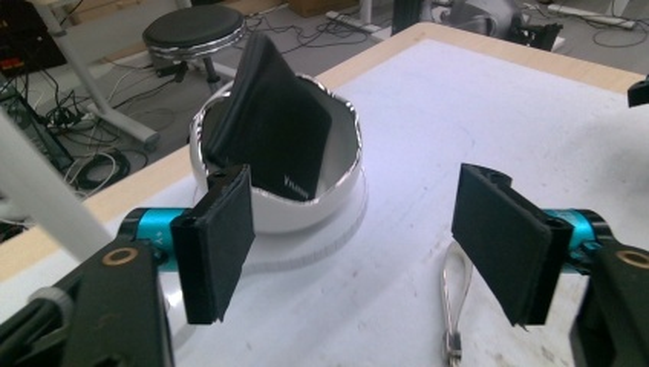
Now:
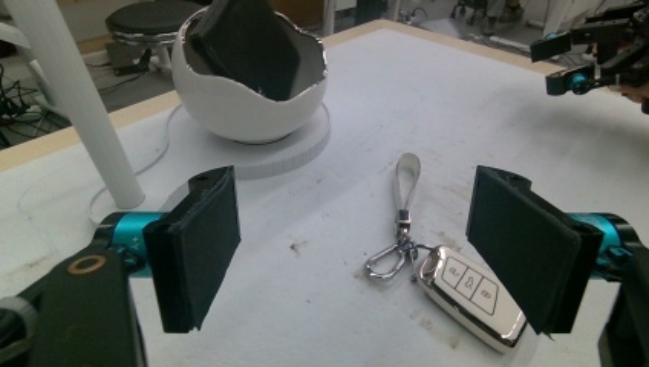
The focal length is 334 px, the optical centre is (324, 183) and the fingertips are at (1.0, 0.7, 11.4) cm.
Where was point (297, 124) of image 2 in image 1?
[329, 211]
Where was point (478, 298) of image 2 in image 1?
out of view
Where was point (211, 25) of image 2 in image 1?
[226, 131]
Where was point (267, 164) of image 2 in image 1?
[296, 257]
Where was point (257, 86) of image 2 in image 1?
[283, 174]
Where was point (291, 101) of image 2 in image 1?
[319, 200]
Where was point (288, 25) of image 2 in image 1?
[315, 86]
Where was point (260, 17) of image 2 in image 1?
[284, 90]
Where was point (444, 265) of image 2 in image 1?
out of view
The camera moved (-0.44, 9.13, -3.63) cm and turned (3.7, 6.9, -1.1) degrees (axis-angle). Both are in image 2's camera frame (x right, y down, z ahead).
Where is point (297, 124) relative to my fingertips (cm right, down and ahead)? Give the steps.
Same point in image 1: (329, 211)
Lens distortion: small
Corrected for the turn = (329, 211) rotated by (-3.7, -6.9, 1.1) degrees = (288, 233)
Disparity in y = 233 - 124 = 109 px
Pixels from centre = 233 - 183 = 50 px
Depth = (focal length · move down - pixels from centre · move ahead) / disparity = (334 · 9.13 - 50 · (-3.63)) / 109 = (3049.42 - (-181.5)) / 109 = 3230.92 / 109 = 29.6 cm
Right of the camera = (x - centre x) · depth / focal length = (297 - 324) · 29.6 / 334 = -2.4 cm
Down from the camera = (y - centre y) · depth / focal length = (124 - 183) · 29.6 / 334 = -5.2 cm
From the fingertips = (right, down, depth) - fingertips = (-2.4, -5.2, 29.6) - (1.0, 0.7, 11.4) = (-3.4, -5.9, 18.2) cm
If I closed now, would that point be between the fingertips? no
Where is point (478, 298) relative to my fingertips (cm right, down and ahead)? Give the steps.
Same point in image 1: out of view, so can't triangulate
Estimated depth ≈ 19.9 cm
Right of the camera ≈ 9.2 cm
Down from the camera ≈ 7.0 cm
From the fingertips = (right, down, depth) - fingertips = (9.2, 7.0, 19.9) - (1.0, 0.7, 11.4) = (8.2, 6.3, 8.5) cm
If I closed now, would that point be between the fingertips? no
